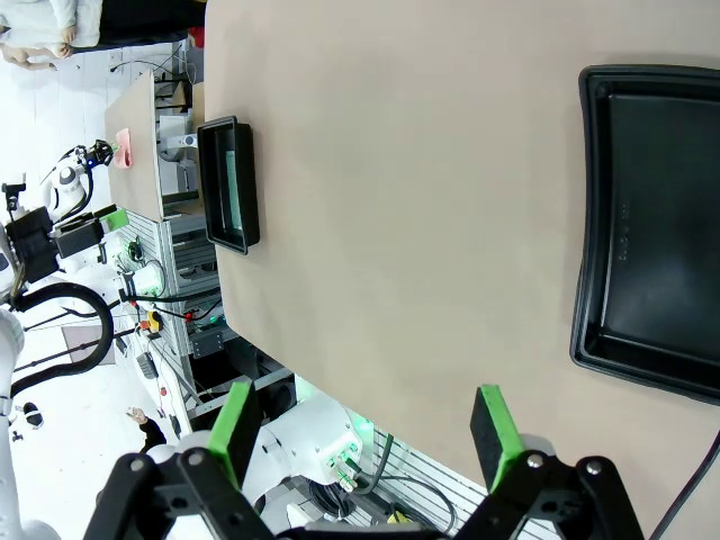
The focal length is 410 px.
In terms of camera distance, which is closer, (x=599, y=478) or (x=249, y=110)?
(x=599, y=478)

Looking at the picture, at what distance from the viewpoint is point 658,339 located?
0.218 m

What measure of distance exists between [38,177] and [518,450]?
319.9cm

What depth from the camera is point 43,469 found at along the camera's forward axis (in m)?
2.255

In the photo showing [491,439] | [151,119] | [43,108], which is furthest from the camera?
[43,108]

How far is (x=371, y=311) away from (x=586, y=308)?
23.5 cm

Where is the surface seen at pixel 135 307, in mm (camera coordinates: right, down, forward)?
(-1214, 149, 1939)

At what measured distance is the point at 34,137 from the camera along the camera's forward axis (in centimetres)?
206.2

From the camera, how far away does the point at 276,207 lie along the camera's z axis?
0.505 meters

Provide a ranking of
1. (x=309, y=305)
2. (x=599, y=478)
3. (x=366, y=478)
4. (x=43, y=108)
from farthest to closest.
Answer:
1. (x=43, y=108)
2. (x=366, y=478)
3. (x=309, y=305)
4. (x=599, y=478)

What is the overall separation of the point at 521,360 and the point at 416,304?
0.370 ft

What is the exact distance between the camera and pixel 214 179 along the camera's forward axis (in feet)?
1.955

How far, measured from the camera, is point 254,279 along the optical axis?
59.6 cm

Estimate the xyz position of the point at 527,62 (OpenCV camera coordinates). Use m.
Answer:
(0.117, -0.153, 0.239)

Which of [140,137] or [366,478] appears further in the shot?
[140,137]

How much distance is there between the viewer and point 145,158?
1394 millimetres

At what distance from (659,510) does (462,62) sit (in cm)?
39.8

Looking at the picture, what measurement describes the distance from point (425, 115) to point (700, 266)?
0.239 m

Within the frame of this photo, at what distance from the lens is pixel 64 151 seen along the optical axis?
2.262 m

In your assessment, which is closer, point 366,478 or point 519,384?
point 519,384

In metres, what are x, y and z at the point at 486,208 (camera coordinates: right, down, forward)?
(0.097, -0.055, 0.298)

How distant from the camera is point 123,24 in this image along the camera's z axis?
1.539 meters

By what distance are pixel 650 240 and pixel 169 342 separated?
1858 millimetres
